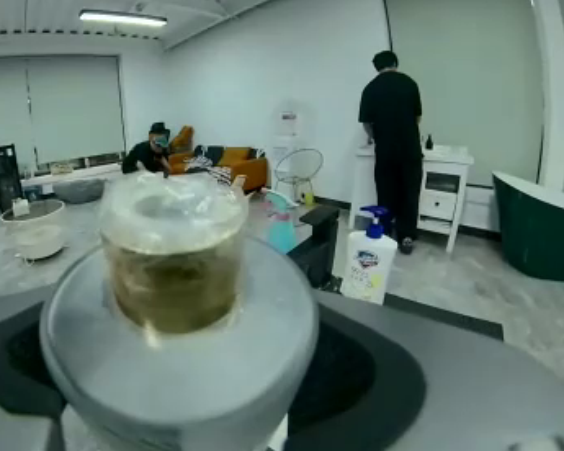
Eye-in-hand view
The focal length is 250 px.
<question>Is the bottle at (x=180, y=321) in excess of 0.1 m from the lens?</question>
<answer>No.</answer>
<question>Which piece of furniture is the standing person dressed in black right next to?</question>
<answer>a white table with drawers</answer>
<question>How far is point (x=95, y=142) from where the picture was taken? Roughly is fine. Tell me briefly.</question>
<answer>About 3.5 m.</answer>
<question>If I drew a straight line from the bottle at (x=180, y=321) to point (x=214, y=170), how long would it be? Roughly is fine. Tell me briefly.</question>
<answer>Straight line: 3.6 m.</answer>
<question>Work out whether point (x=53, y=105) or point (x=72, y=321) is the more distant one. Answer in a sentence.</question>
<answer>Point (x=53, y=105) is the farther one.</answer>
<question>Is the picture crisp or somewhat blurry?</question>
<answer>somewhat blurry</answer>
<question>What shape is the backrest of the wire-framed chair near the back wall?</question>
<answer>round or oval</answer>
